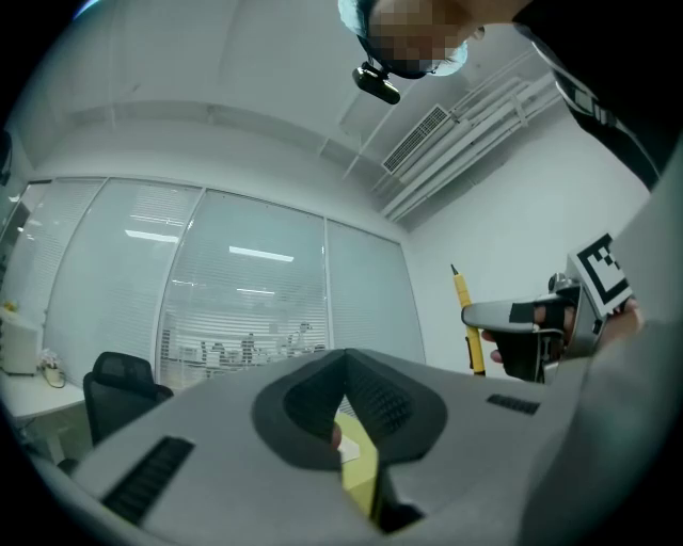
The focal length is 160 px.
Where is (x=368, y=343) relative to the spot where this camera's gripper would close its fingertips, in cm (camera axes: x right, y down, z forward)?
(18.0, 47.2, 98.9)

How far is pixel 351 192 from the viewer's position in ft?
5.26

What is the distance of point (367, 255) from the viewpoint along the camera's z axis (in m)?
1.39

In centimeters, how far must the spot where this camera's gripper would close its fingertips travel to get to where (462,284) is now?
17.7

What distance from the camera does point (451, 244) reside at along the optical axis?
132.9cm

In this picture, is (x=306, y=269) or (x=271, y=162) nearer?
(x=306, y=269)

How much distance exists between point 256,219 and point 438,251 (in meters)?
1.60

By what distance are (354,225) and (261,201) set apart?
0.80 m

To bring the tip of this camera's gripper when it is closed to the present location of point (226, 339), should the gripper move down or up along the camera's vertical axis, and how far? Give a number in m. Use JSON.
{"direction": "down", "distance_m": 0.301}

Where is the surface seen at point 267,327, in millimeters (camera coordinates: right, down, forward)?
(-421, 316, 825)

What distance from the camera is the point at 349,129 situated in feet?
4.28

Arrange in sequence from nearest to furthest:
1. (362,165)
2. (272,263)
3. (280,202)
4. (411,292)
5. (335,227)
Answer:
(272,263), (280,202), (335,227), (411,292), (362,165)

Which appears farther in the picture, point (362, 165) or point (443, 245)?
point (362, 165)

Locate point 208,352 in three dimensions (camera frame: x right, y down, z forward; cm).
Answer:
(-67.6, 41.0, 62.3)

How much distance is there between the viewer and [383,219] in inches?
67.70

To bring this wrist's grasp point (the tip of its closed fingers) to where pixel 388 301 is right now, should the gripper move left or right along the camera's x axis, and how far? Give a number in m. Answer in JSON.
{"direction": "right", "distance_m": 0.388}

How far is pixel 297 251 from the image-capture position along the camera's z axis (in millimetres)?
1076

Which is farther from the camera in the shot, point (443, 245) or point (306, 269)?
point (443, 245)

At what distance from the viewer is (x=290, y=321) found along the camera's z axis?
0.90 meters

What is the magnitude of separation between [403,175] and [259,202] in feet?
4.33

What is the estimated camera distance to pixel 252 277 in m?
0.87

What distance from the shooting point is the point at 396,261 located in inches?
61.76

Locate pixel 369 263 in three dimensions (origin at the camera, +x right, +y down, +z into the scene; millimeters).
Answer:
(233, -66, 1368)

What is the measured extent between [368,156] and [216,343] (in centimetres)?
203.8

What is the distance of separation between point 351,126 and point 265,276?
1.62 m

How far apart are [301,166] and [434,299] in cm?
179.3

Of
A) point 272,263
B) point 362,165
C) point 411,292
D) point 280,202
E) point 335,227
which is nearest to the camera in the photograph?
point 272,263
